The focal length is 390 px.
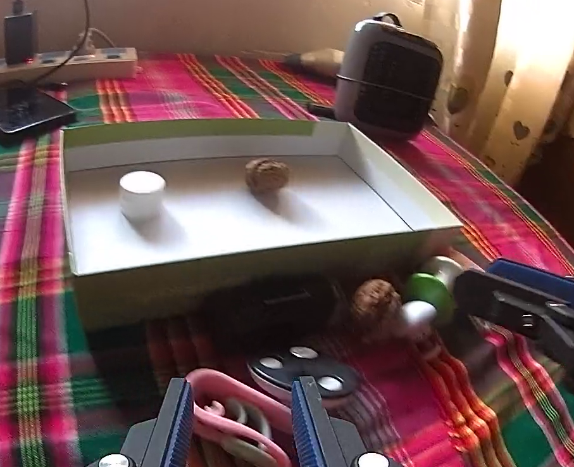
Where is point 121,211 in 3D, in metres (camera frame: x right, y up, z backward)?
(-0.098, 0.015, -0.220)

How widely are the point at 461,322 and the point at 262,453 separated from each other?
161 mm

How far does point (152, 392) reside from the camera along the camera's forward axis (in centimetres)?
14.3

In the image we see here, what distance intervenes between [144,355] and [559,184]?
1.161 meters

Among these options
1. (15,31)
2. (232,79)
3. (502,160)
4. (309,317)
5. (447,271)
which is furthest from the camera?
(502,160)

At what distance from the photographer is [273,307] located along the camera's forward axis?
171 millimetres

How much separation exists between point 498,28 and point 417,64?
28.9 centimetres

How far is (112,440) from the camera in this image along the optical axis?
122mm

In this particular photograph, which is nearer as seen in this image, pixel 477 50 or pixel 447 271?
pixel 447 271

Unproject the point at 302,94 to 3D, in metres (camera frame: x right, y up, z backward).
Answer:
(0.024, 0.191, -0.516)

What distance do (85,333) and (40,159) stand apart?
0.170 meters

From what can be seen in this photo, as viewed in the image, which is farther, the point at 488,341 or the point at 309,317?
the point at 488,341

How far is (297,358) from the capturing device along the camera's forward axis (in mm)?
157

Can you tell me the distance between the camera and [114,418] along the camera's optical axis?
0.423 ft

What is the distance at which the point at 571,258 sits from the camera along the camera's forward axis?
0.376m

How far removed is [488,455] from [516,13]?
3.210ft

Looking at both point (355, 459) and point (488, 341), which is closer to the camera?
point (355, 459)

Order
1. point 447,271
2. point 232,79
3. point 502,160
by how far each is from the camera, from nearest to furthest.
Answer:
point 447,271 → point 232,79 → point 502,160

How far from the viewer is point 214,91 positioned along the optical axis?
1.449 feet

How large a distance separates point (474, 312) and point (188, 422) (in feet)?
0.400

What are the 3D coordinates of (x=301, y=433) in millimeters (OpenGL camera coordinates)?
(5, -52, -94)

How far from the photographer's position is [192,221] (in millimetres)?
233

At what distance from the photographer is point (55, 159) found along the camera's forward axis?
255mm
